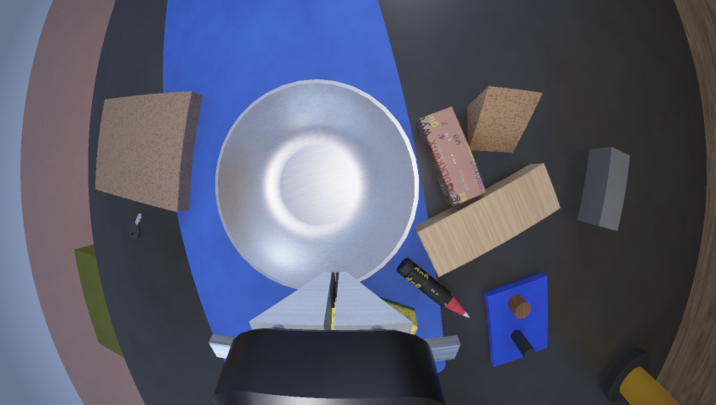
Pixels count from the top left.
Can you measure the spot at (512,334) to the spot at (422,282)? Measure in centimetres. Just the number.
11.7
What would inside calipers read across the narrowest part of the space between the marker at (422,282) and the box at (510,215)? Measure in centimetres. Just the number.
0.7
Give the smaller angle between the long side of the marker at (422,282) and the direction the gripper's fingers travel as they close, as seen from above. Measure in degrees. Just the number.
40
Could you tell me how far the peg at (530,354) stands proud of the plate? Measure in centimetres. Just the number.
3.7
